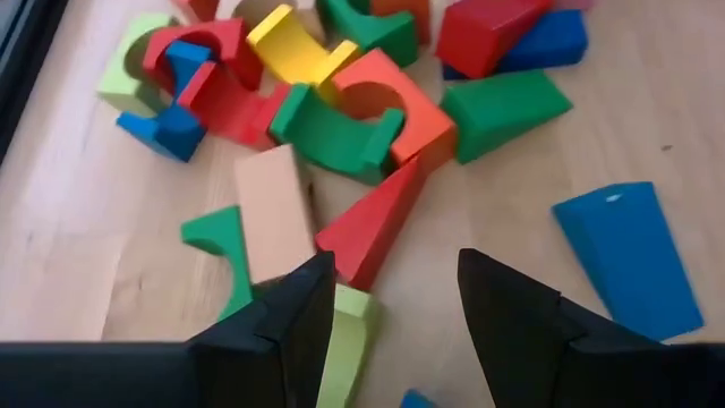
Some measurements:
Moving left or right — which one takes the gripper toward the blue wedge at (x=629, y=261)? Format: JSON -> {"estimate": "right"}
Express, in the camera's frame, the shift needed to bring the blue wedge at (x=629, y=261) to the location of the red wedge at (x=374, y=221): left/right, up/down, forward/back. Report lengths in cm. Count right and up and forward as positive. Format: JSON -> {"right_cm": -9.8, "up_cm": 1.5, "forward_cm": 1.1}
